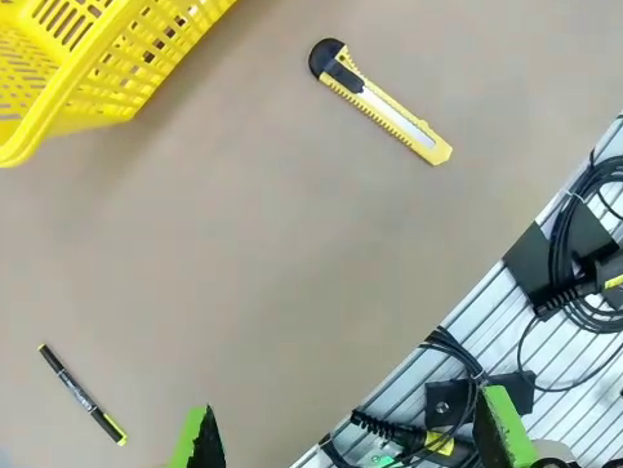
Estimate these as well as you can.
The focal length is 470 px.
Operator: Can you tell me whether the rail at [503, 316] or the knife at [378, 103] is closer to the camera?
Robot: knife
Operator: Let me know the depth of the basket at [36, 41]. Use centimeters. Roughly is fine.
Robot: 37
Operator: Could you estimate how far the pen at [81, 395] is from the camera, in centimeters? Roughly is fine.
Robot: 42
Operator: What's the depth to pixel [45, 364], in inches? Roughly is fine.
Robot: 17
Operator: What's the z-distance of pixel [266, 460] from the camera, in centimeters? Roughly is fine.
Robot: 43
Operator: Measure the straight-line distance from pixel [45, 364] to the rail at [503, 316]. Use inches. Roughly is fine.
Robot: 21
